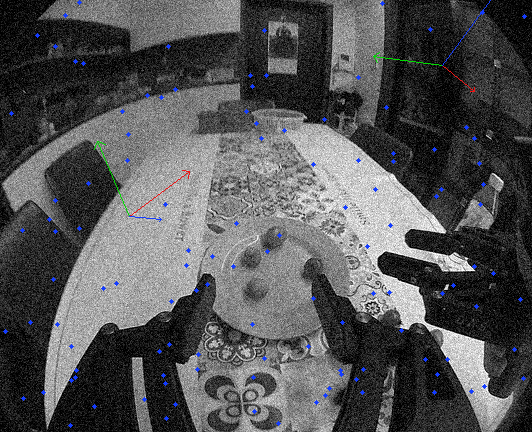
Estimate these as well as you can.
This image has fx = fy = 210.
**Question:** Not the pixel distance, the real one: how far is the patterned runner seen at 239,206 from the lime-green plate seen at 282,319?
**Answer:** 26 centimetres

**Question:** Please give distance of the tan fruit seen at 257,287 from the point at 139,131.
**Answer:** 173 centimetres

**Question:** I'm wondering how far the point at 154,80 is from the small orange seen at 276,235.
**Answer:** 218 centimetres

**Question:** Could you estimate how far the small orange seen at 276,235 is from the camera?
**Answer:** 33 centimetres

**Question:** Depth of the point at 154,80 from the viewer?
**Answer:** 146 centimetres

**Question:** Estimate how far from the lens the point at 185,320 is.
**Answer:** 8 centimetres

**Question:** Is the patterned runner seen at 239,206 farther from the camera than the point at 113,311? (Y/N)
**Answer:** Y

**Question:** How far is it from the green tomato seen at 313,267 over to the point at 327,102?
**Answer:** 227 centimetres

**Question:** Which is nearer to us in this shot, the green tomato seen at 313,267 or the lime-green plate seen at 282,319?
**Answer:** the lime-green plate

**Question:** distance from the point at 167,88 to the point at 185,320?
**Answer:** 203 centimetres

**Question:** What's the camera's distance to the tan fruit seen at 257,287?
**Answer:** 26 centimetres

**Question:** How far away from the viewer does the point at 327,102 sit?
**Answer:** 191 centimetres

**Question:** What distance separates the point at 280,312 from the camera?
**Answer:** 25 centimetres

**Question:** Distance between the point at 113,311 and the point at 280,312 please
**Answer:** 26 centimetres

